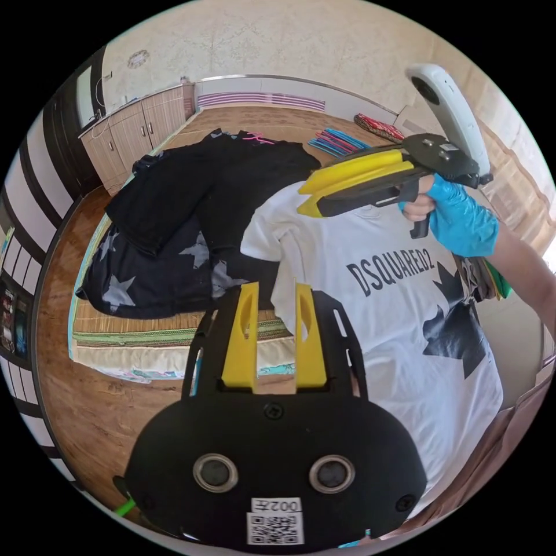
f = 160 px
Tell me how much more distant the spot at pixel (220, 249) is than the spot at pixel (289, 408).
[A] 35.5 cm [B] 128.1 cm [C] 67.5 cm [D] 18.7 cm
-> D
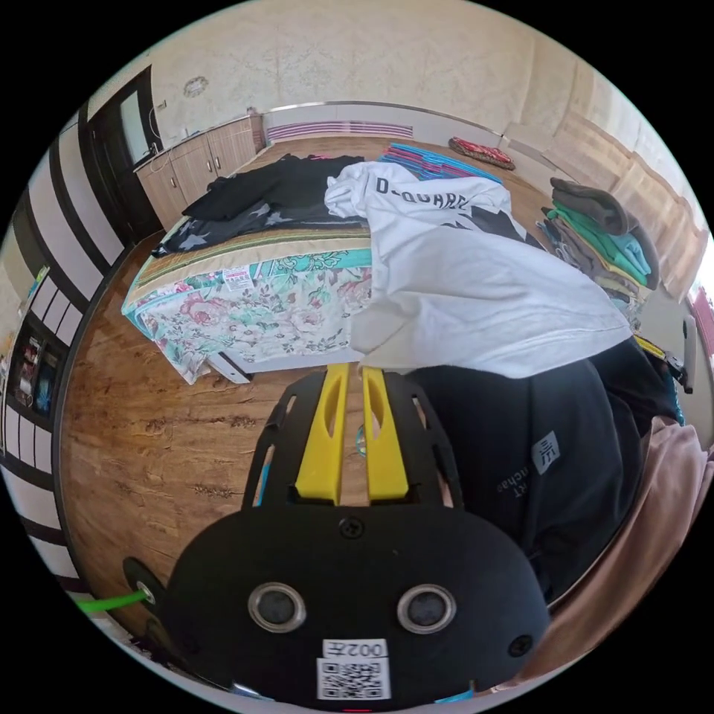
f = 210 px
Tell me how much more distant the spot at pixel (193, 467) is than the spot at pixel (282, 251).
[A] 42.3 cm [B] 29.4 cm
-> B
